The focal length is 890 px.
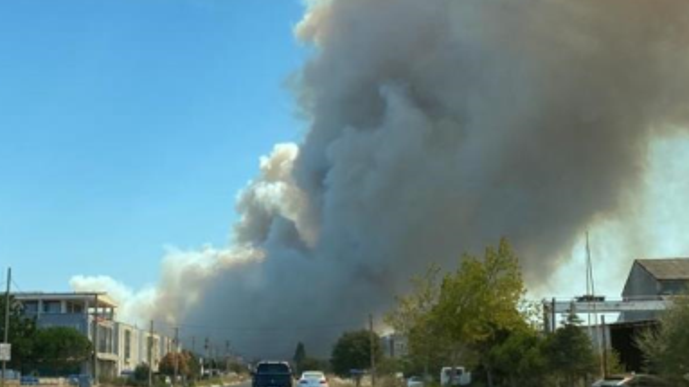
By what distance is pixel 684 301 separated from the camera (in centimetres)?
4379

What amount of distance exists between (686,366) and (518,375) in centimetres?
3370

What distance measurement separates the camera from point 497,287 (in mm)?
52248

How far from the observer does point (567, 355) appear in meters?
64.7

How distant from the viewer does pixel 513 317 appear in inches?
2070

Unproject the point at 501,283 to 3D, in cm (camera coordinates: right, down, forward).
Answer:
(908, 526, 5230)

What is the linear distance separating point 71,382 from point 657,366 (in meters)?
47.7

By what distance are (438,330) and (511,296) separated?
4942 millimetres

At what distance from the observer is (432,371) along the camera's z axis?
7840 centimetres

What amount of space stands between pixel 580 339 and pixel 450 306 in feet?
56.9

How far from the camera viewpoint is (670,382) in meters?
38.7

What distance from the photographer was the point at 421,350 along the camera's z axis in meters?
59.4

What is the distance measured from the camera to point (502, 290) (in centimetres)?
5211

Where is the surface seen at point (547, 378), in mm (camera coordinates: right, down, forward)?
(15192, 13926, 67379)

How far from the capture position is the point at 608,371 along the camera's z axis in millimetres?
62689

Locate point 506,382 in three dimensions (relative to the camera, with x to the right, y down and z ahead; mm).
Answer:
(13926, 16340, 77314)
